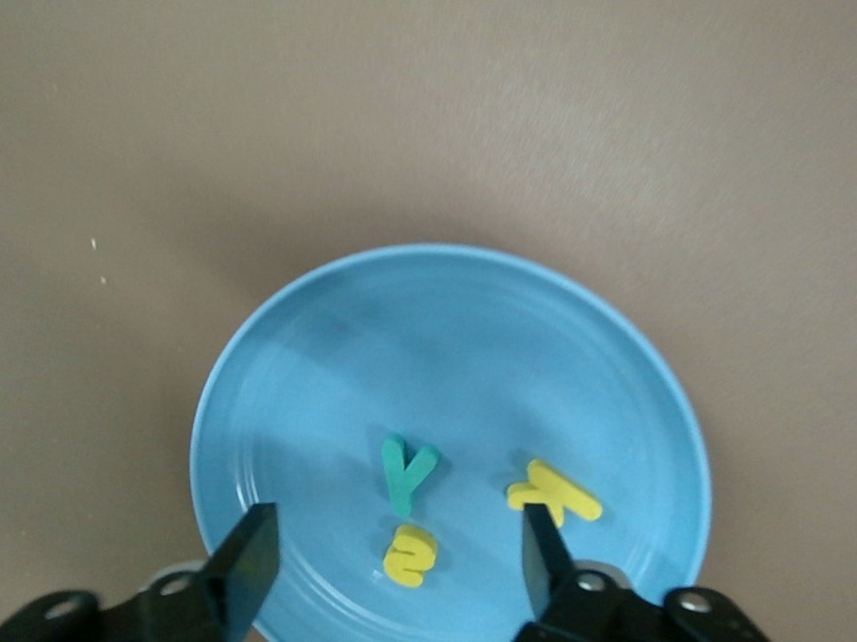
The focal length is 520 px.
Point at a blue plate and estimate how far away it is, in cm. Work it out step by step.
Location: (442, 348)
Edge pixels: (192, 443), (703, 443)
Size in pixels = 703 - 192 = 511 px
Physical size ≈ 19.1 cm
Distance from the camera = focal length × physical size / size in pixels = 520 × 19.1 / 511 = 19.4 cm
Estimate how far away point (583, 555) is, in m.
0.214
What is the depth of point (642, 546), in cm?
20.3
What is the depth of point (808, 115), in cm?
17.6
